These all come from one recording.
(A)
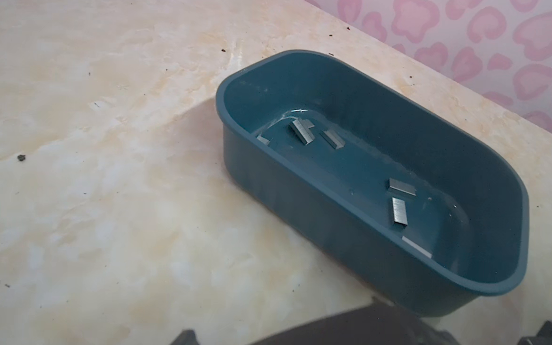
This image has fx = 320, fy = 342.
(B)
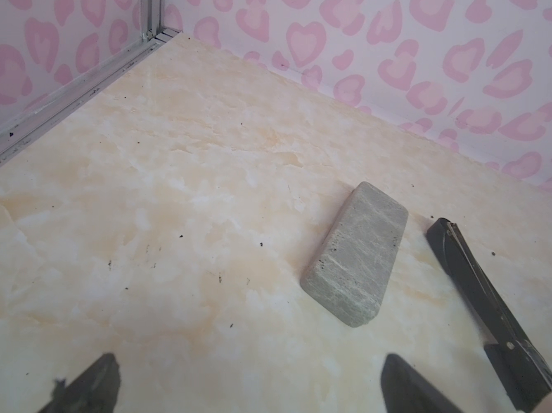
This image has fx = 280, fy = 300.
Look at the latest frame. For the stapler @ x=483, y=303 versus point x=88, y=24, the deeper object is point x=88, y=24.
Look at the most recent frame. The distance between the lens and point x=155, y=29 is 53.2 cm.
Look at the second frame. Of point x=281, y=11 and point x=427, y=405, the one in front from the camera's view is point x=427, y=405.
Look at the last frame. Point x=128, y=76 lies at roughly 38.2 cm from the camera.
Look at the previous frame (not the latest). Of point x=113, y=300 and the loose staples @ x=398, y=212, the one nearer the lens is point x=113, y=300.
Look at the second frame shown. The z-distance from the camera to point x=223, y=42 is 55.2 cm.
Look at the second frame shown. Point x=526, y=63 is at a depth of 50.6 cm.
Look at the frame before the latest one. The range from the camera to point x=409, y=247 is 17.5 cm.
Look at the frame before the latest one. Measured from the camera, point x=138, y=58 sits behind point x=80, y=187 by 12.2 cm.
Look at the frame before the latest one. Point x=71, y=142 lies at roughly 27.2 cm from the camera.
